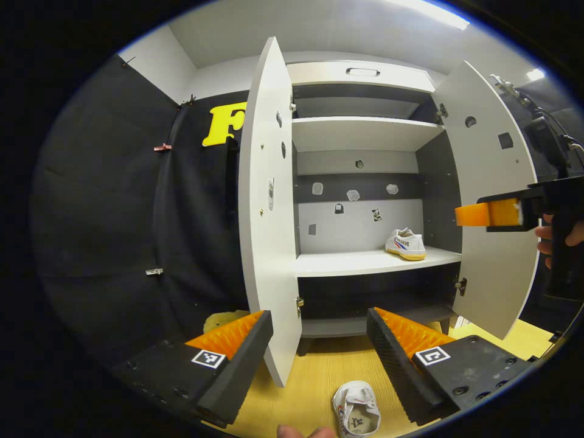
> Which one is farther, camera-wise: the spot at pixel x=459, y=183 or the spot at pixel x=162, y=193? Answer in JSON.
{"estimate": "spot at pixel x=162, y=193"}
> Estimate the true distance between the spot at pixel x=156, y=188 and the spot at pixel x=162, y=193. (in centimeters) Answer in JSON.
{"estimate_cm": 5.4}
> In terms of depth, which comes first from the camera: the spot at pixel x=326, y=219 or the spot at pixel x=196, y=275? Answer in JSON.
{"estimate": "spot at pixel x=326, y=219"}
